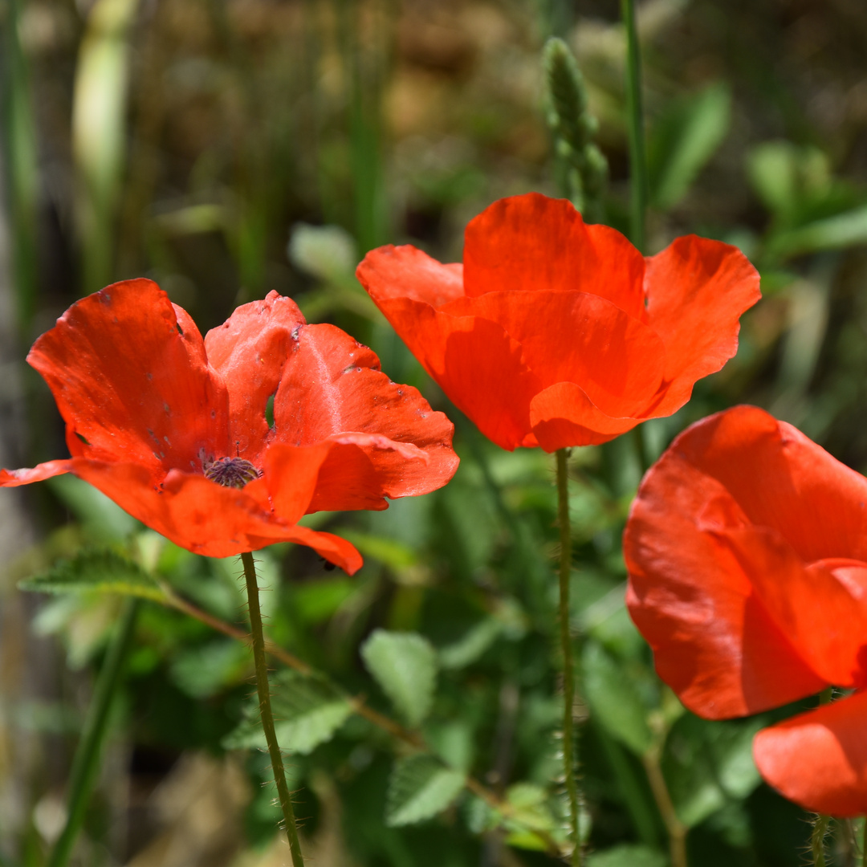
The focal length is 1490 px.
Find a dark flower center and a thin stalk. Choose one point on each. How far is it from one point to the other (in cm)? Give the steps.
Dark flower center: at (230, 472), depth ≈ 24.6 cm
Thin stalk: at (355, 704), depth ≈ 29.9 cm
Gap in the image plane ≈ 5.1 cm
Depth gap = 29.9 - 24.6 = 5.3 cm
Total distance = √(gap in the image plane² + depth gap²) = √(5.1² + 5.3²) = 7.4 cm
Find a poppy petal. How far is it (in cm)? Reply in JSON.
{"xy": [205, 512], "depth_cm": 21.4}
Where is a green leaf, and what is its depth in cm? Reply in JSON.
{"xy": [96, 575], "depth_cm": 26.9}
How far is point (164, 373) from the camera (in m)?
0.245
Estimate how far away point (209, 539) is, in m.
0.218
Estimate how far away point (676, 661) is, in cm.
21.8
